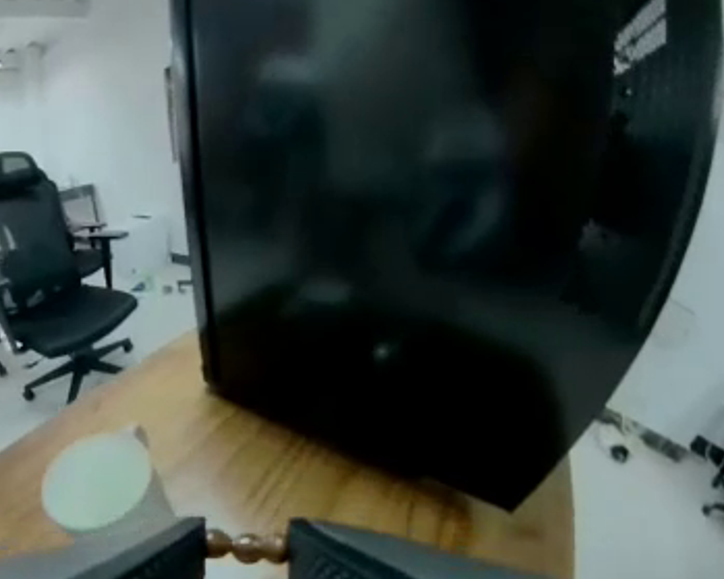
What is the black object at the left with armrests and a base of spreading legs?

It is an office chair.

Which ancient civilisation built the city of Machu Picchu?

Machu Picchu was built by the Inca civilisation.

Please verify whether the lens is less than 3.1 ft from pixel [140, 221].

No.

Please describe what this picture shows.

The picture shows a gripper holding a brown, beaded-looking object near a wooden surface, with a large, glossy black panel in front of it and office chairs in a white room behind.

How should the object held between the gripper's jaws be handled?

It should be held with a steady, moderate grip so that it does not slip or become damaged.

